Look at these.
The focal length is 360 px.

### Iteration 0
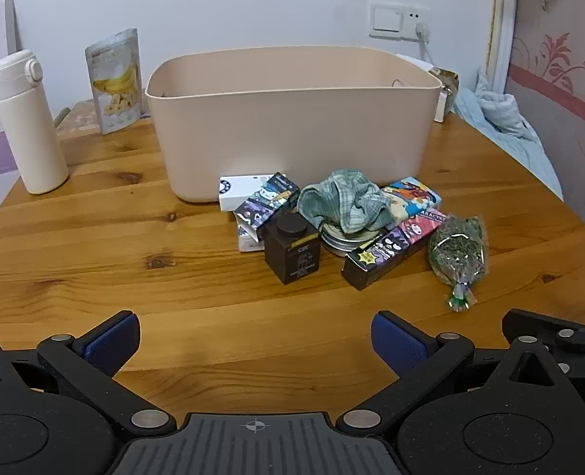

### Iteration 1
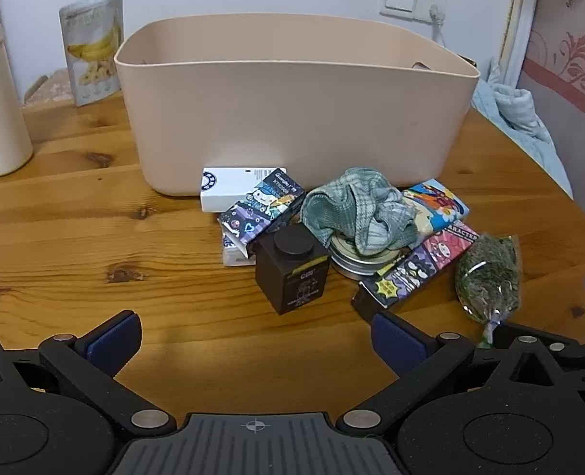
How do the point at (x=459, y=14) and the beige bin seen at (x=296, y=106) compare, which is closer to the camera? The beige bin seen at (x=296, y=106)
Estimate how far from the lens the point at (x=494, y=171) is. Approximately 366 mm
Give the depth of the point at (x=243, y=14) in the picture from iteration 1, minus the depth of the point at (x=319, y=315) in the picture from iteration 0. 87 mm
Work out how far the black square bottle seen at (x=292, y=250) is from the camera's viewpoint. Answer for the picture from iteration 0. Approximately 256 mm
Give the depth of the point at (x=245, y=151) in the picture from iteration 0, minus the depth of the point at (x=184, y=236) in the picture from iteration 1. 53 mm
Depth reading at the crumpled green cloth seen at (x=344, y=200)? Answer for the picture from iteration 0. Approximately 275 mm
